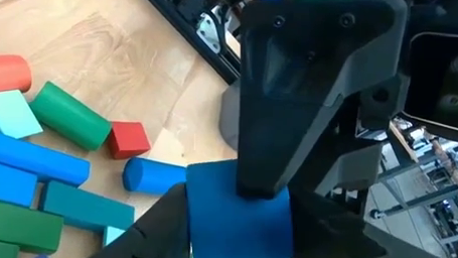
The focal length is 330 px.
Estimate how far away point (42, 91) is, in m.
0.246
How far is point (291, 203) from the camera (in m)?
0.092
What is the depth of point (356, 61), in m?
0.111
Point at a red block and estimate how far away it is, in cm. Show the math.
Location: (130, 144)
Edges: (129, 122), (129, 156)
Span in the image = 156 - 122 = 34 px
Physical span ~ 3.2 cm
Distance = focal length * physical span / span in the image = 330 * 3.2 / 34 = 31.1 cm
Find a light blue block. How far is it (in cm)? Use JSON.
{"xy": [4, 113], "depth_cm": 22.2}
